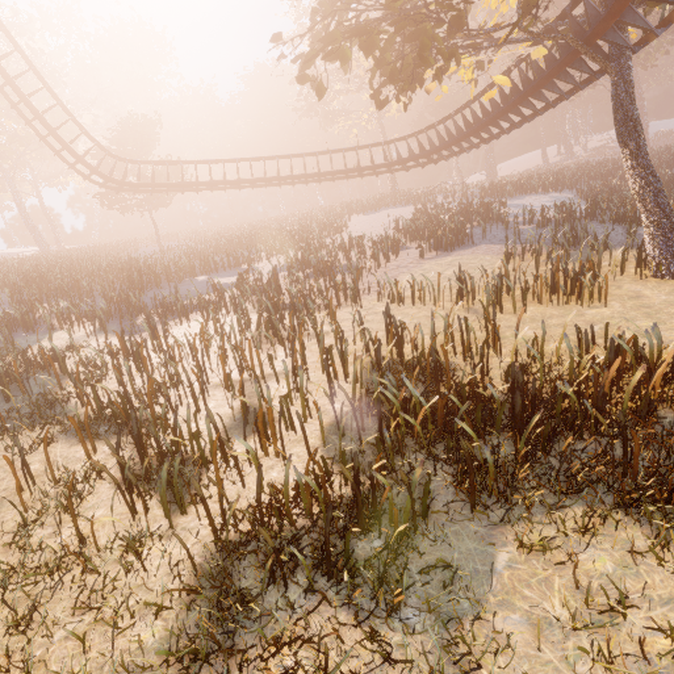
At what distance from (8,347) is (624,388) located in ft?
56.3

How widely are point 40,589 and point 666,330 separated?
1229 cm

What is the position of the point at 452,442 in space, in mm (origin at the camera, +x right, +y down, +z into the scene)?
(1808, 1650, 6931)

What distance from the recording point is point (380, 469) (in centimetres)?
649

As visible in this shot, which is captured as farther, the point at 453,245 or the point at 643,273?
the point at 453,245

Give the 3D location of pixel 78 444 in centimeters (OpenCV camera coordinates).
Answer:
(-536, 221, 845)

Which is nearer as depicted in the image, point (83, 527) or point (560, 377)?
point (83, 527)

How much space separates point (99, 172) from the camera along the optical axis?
74.3 feet

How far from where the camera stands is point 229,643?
4.50 meters

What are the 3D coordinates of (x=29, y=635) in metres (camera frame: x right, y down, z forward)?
(-3.54, 3.41, 4.77)

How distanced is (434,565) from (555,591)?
1261 mm

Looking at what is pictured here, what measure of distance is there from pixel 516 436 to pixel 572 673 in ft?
9.41

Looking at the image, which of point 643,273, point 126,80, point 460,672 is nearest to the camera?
point 460,672

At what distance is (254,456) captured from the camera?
6.35 meters

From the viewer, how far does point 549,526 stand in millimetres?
5608

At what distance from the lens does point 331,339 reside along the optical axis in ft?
38.8

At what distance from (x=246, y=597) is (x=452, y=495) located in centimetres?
302

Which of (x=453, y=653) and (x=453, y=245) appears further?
(x=453, y=245)

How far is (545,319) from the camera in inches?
438

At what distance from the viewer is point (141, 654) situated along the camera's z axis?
445cm

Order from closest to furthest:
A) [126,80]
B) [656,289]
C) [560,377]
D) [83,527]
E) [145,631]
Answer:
[145,631]
[83,527]
[560,377]
[656,289]
[126,80]

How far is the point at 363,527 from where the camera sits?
5480 mm

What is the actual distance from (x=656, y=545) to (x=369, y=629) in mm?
3283
